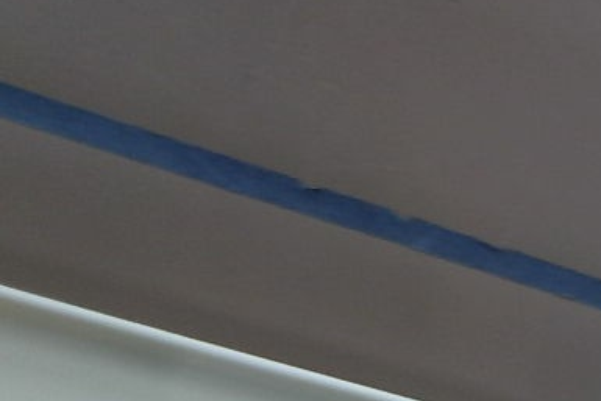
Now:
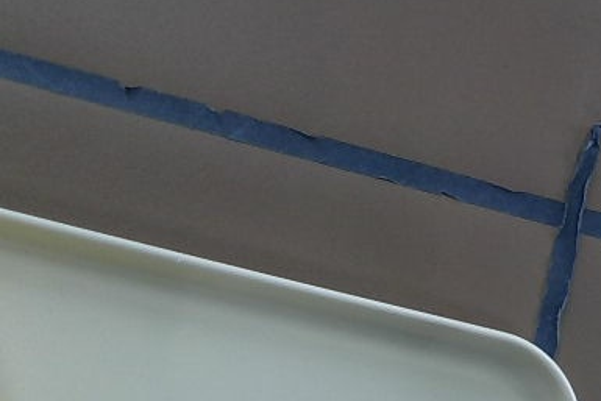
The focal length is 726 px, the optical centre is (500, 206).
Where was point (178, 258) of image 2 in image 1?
[371, 388]
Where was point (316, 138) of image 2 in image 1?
[501, 251]
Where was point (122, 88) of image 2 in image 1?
[303, 188]
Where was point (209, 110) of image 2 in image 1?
[394, 216]
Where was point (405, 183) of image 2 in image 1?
[588, 302]
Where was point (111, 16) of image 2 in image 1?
[292, 106]
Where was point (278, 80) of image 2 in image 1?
[465, 185]
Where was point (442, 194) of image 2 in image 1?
out of view
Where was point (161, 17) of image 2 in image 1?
[345, 110]
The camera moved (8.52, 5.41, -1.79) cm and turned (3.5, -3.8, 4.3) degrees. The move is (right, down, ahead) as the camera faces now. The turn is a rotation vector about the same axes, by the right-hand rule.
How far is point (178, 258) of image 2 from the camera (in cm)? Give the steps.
In image 1: (371, 388)
Lens distortion: small
With the camera's turn undone = (371, 388) rotated by (-3.5, 3.8, -4.3) degrees = (434, 442)
Shift in x = 434 − 178 = 256 px
Pixels from centre = 434 − 500 = -66 px
Depth = (focal length × move right − pixels from centre × move ahead) / shift = (726 × 8.52 − (-66) × (-1.79)) / 256 = (6185.52 − 118.14) / 256 = 6067.38 / 256 = 23.7 cm
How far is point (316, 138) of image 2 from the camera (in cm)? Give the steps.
In image 1: (501, 251)
Lens distortion: small
With the camera's turn undone = (501, 251) rotated by (-3.5, 3.8, -4.3) degrees = (554, 294)
Shift in x = 554 − 316 = 238 px
Pixels from centre = 554 − 500 = 54 px
Depth = (focal length × move right − pixels from centre × move ahead) / shift = (726 × 8.52 − 54 × (-1.79)) / 238 = (6185.52 − (-96.66)) / 238 = 6282.18 / 238 = 26.4 cm
